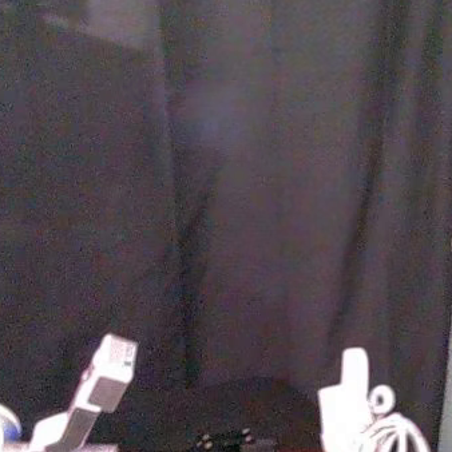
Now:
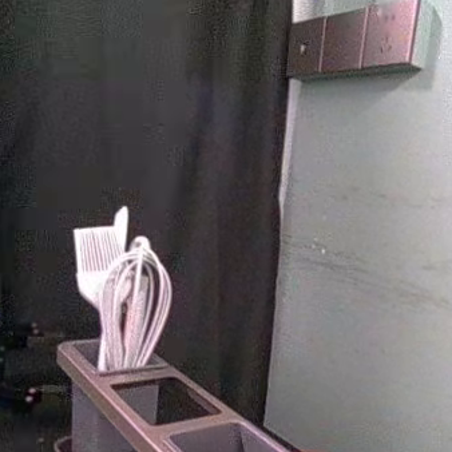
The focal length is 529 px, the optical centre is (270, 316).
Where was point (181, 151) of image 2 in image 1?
[351, 206]
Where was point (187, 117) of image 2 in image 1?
[358, 171]
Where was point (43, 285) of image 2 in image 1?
[221, 345]
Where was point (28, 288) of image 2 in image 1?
[208, 348]
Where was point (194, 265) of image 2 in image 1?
[363, 317]
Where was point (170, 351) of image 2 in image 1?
hidden
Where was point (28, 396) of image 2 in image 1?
out of view
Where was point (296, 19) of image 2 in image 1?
out of view
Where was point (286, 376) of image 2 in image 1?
out of view
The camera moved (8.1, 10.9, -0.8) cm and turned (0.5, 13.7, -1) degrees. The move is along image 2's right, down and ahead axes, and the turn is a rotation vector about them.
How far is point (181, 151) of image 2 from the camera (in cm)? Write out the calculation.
Match in image 1: (351, 206)
Lens distortion: small
Without the rotation = (351, 206) rotated by (-0.5, -13.7, 1) degrees = (226, 212)
Shift in y = 212 - 151 = 61 px
Pixels from centre = 212 - 316 = -104 px
Depth = (focal length · move down - pixels from centre · move ahead) / shift = (529 · 10.9 - (-104) · (-0.8)) / 61 = (5766.1 - 83.2) / 61 = 5682.9 / 61 = 93.2 cm
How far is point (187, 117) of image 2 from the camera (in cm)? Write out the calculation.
Match in image 1: (358, 171)
Lens distortion: small
Without the rotation = (358, 171) rotated by (-0.5, -13.7, 1) degrees = (233, 178)
Shift in y = 178 - 117 = 61 px
Pixels from centre = 178 - 316 = -138 px
Depth = (focal length · move down - pixels from centre · move ahead) / shift = (529 · 10.9 - (-138) · (-0.8)) / 61 = (5766.1 - 110.4) / 61 = 5655.7 / 61 = 92.7 cm
